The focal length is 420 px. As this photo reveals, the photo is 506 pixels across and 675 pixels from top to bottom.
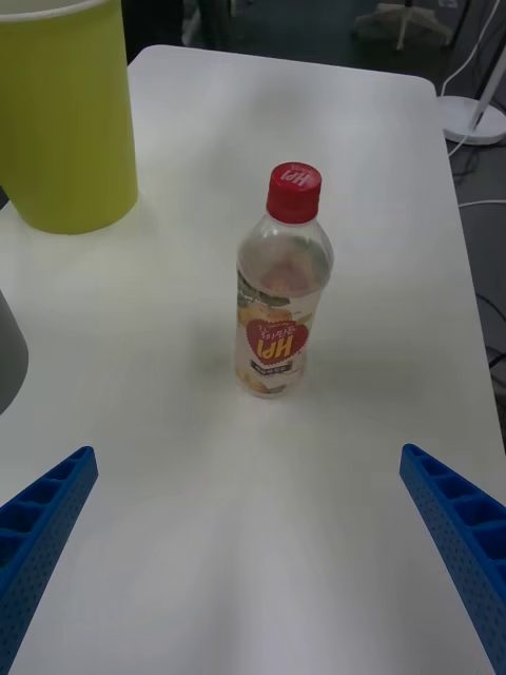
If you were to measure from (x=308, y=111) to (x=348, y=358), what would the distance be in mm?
532

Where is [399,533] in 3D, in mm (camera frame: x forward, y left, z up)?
(320, -115, -150)

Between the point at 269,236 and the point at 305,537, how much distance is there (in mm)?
225

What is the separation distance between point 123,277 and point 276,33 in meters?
3.60

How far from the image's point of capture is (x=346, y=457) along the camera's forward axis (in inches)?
13.99

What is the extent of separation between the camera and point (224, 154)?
0.64m

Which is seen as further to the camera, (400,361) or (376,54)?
(376,54)

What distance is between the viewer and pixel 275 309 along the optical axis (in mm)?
285

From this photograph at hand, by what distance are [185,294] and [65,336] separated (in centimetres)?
13.1

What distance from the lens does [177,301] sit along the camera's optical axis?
0.45 metres

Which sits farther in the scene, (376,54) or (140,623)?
(376,54)

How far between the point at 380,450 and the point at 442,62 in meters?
3.57

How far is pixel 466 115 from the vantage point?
236.4 centimetres

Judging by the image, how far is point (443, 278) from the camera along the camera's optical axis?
0.49 meters

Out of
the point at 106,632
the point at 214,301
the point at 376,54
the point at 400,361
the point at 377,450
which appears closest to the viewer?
the point at 106,632

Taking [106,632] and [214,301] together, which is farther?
[214,301]

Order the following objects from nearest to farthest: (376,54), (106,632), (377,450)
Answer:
(106,632) < (377,450) < (376,54)

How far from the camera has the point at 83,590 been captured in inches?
11.43

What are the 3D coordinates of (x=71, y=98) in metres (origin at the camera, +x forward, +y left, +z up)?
(0.389, 0.171, 0.229)

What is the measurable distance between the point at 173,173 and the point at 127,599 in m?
0.53

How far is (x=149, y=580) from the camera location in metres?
0.29

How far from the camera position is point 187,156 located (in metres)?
0.63

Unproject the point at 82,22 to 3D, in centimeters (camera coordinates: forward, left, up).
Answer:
(35.0, 14.4, 27.0)
